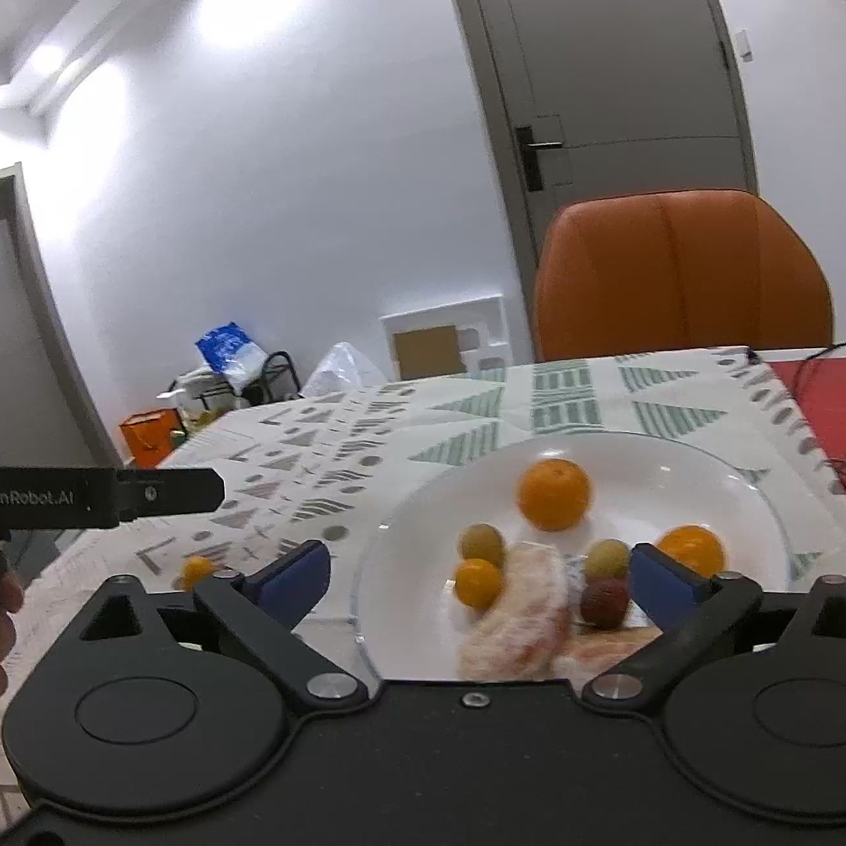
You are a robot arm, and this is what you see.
[INFO] estimated width of the orange at 554,492: 1.6 inches
[INFO] the small green-yellow fruit at 481,541 z-depth: 10.0 inches
